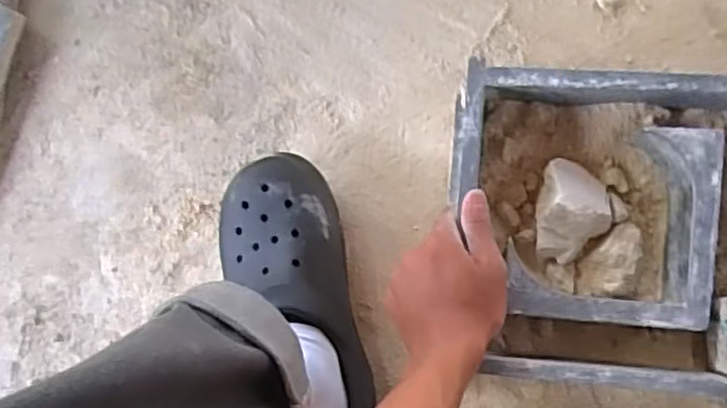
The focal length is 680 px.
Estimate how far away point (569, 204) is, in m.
0.51
